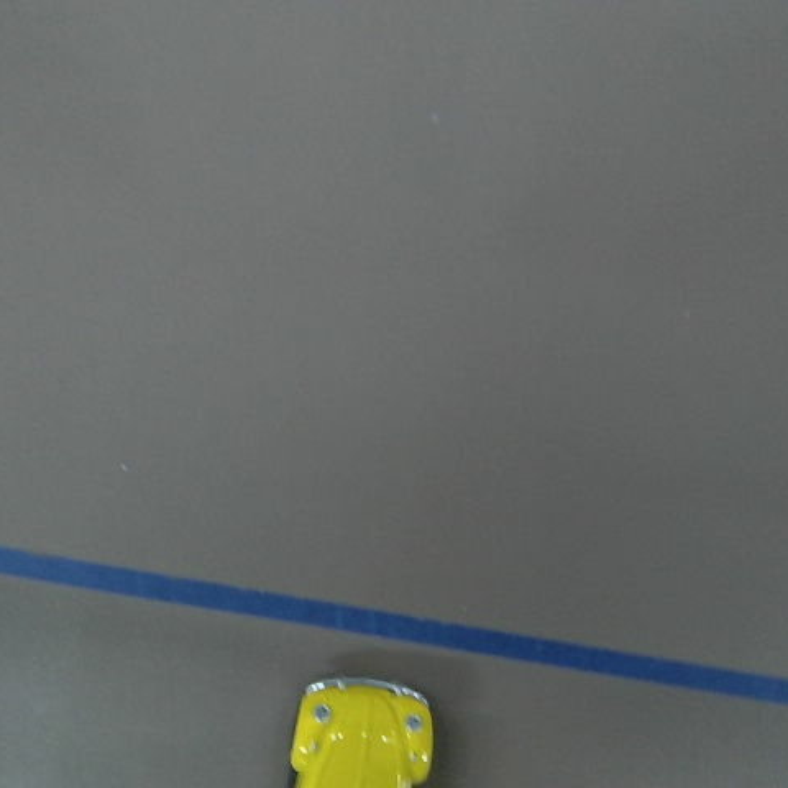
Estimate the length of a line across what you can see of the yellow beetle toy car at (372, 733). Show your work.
Actual span ~ 4.7 cm
Opposite edges: (294, 733), (432, 733)
Apparent span = 432 - 294 = 138 px
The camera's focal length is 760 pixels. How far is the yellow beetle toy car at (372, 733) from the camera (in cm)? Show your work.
Distance from the camera = focal length * actual span / apparent span = 760 * 4.7 / 138 = 25.9 cm
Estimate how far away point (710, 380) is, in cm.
25.8
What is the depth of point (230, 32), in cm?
23.2
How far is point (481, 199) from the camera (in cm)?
24.4
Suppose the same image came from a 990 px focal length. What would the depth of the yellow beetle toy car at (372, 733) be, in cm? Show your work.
Distance from the camera = focal length * actual span / apparent span = 990 * 4.7 / 138 = 33.7 cm
